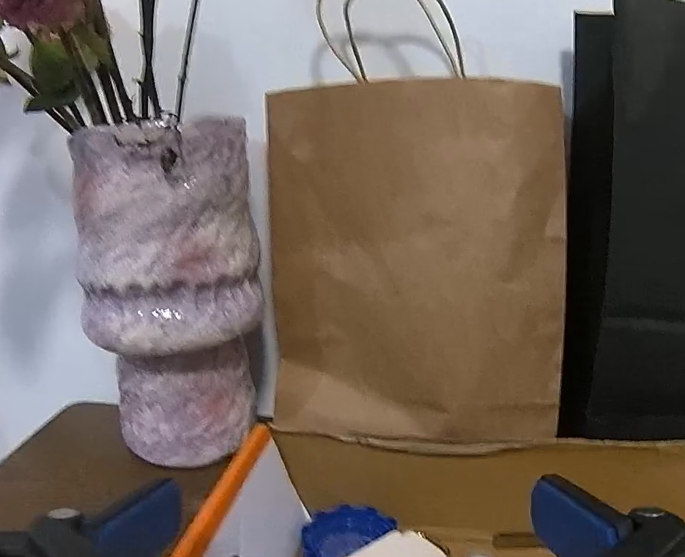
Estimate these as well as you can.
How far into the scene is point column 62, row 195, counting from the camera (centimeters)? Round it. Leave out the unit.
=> 46
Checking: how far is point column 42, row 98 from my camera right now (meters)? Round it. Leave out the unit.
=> 0.31
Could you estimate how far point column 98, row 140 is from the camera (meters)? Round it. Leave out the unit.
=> 0.30
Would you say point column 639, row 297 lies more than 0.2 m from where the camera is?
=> yep
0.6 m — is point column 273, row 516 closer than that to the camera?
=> yep
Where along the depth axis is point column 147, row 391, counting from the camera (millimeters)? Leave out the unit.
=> 357
